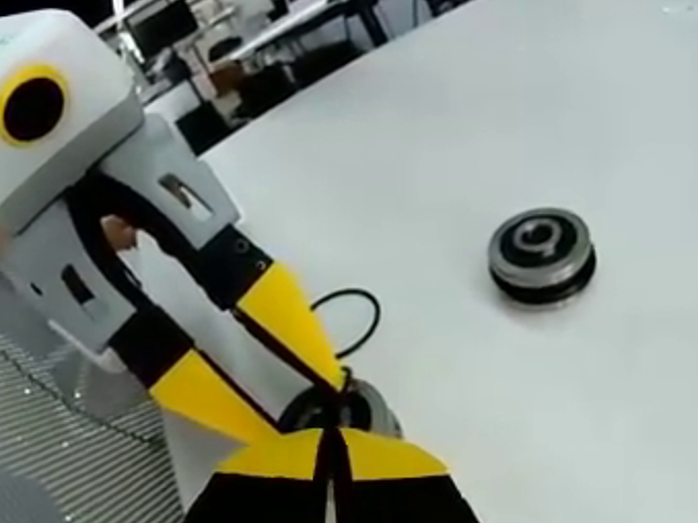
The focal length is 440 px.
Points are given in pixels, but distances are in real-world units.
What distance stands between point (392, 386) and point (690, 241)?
0.13 metres

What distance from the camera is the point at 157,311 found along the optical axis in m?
0.13

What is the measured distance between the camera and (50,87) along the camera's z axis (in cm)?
10.0

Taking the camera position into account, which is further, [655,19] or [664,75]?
[655,19]

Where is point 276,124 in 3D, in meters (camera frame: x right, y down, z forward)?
(-0.089, -0.168, 0.515)

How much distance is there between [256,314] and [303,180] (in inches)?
8.44

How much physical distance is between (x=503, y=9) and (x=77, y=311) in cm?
62.4

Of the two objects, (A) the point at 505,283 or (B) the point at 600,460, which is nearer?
(B) the point at 600,460

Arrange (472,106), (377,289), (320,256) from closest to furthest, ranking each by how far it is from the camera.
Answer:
(377,289)
(320,256)
(472,106)

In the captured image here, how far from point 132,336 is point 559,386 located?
13.8cm

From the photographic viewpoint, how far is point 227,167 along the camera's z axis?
0.47m

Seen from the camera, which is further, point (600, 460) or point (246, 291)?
point (246, 291)

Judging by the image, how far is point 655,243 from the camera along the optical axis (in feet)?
0.47

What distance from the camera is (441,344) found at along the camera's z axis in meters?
0.16

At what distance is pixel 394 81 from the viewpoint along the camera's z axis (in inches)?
17.37

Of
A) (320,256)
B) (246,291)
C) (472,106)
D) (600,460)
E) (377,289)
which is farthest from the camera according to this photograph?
(472,106)

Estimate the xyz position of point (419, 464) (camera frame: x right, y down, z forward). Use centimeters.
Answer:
(1.6, 4.5, 8.9)

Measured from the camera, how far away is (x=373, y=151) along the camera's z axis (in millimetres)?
319

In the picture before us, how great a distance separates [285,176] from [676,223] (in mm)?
297

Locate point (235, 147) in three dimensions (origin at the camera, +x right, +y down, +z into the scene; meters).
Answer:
(-0.142, -0.142, 0.522)

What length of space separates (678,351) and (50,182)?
0.698 feet

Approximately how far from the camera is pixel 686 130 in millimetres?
172

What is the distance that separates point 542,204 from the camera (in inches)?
7.52
